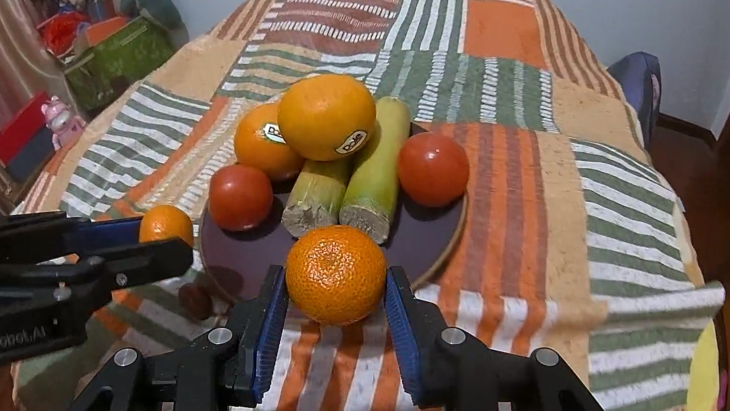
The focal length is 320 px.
distance camera to the tomato at pixel (433, 167) (centimeters): 18
more distant: the orange at pixel (335, 267) or the striped patchwork blanket at pixel (573, 256): striped patchwork blanket
breadth of the tomato at pixel (433, 167) (centimeters): 4
width of the orange at pixel (335, 267) in scene (centimeters): 4
